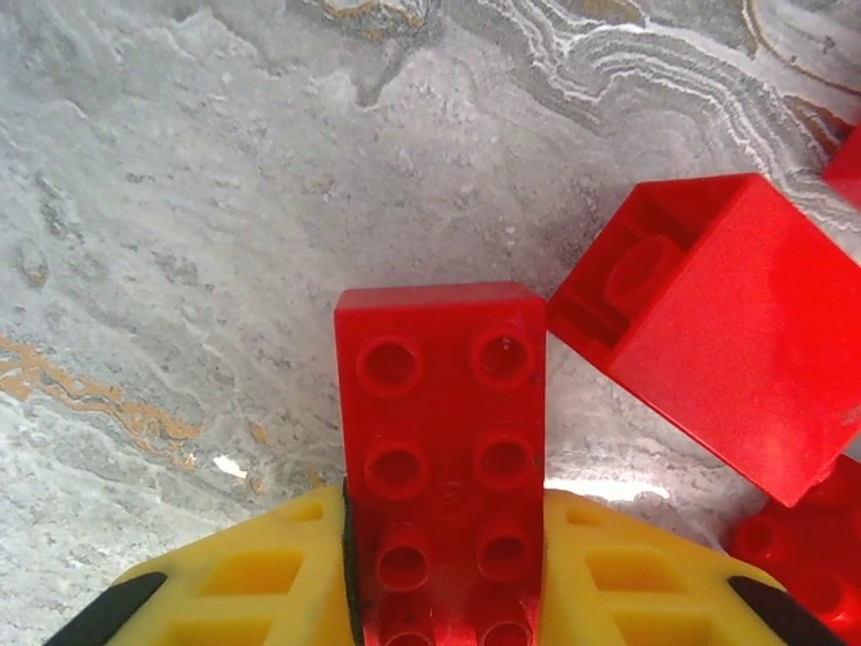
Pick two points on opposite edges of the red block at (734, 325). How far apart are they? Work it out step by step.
Physical size: about 3.1 cm
Edge pixels: (666, 417), (811, 223)
Apparent size = sqrt((811 - 666)^2 + (417 - 223)^2) = 242 px
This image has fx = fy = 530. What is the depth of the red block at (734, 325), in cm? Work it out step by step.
Depth = focal length * physical size / apparent size = 530 * 3.1 / 242 = 6.8 cm
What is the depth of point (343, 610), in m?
0.067
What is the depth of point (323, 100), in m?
0.087
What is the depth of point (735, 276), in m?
0.068
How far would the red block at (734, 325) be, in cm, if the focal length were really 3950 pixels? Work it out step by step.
Depth = focal length * physical size / apparent size = 3950 * 3.1 / 242 = 50.6 cm
